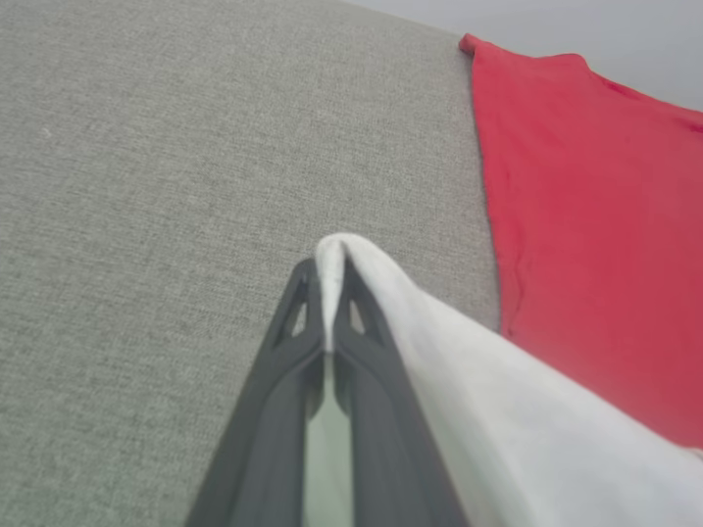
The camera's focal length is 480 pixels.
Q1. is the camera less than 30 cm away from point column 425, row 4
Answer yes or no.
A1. No

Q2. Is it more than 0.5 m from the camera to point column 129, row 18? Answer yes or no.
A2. No

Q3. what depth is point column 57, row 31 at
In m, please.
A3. 0.244 m.

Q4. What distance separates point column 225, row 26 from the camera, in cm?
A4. Point column 225, row 26 sits about 28.8 cm away.

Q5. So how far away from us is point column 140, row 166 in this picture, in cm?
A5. Approximately 19.6 cm.

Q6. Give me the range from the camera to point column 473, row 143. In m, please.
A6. Maybe 0.263 m.

